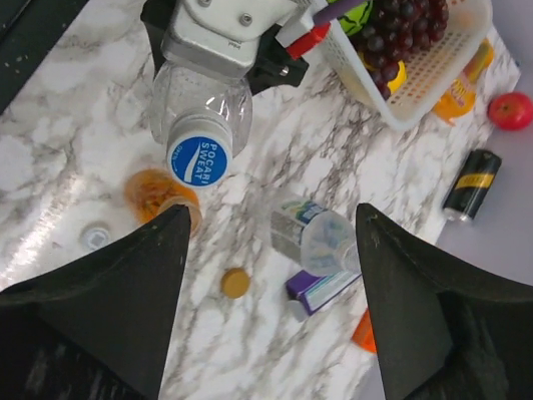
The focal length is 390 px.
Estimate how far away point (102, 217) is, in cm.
43.4
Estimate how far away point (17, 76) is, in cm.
37.6
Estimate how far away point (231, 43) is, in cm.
18.2
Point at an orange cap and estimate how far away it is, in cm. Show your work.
Location: (233, 282)
Edge pixels: (235, 268), (235, 299)
Apparent size = 299 - 268 = 31 px
Actual size ~ 4.3 cm
Depth = focal length * actual size / apparent size = 390 * 4.3 / 31 = 54.1 cm
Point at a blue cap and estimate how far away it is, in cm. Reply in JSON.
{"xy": [200, 160], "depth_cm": 17.8}
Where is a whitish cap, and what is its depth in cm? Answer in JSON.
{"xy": [94, 238], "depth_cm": 42.5}
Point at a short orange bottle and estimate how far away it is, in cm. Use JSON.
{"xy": [159, 198], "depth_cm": 37.8}
